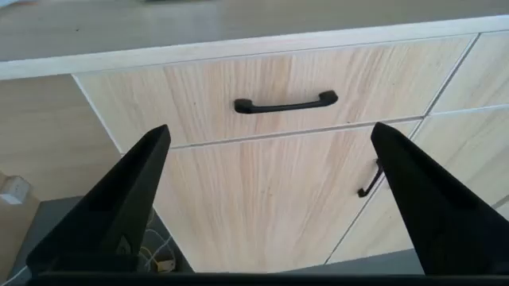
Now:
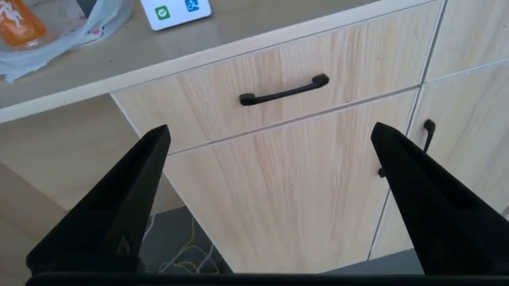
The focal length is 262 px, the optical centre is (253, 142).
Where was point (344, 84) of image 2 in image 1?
[351, 105]
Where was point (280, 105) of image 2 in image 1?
[278, 116]
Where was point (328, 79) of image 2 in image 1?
[336, 97]
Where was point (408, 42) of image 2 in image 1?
[427, 72]
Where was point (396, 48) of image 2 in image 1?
[414, 77]
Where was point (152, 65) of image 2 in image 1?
[133, 47]
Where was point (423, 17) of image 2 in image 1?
[450, 49]
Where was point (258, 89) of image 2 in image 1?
[257, 96]
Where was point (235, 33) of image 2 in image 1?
[242, 26]
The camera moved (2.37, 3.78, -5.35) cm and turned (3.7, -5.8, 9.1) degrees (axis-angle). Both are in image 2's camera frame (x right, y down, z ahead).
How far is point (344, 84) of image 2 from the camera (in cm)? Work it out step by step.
In image 1: (351, 105)
Lens distortion: small
With the camera's turn undone = (351, 105) rotated by (-3.7, 5.8, -9.1) degrees = (375, 103)
Shift in x = 375 - 344 = 31 px
Pixels from centre = 375 - 253 = 122 px
Depth = (focal length * move right - pixels from centre * move ahead) / shift = (262 * 2.37 - 122 * (-5.35)) / 31 = (620.94 - (-652.7)) / 31 = 1273.64 / 31 = 41.1 cm
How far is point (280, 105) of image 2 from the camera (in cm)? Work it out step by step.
In image 1: (278, 116)
Lens distortion: small
With the camera's turn undone = (278, 116) rotated by (-3.7, 5.8, -9.1) degrees = (302, 127)
Shift in x = 302 - 280 = 22 px
Pixels from centre = 302 - 253 = 49 px
Depth = (focal length * move right - pixels from centre * move ahead) / shift = (262 * 2.37 - 49 * (-5.35)) / 22 = (620.94 - (-262.15)) / 22 = 883.09 / 22 = 40.1 cm
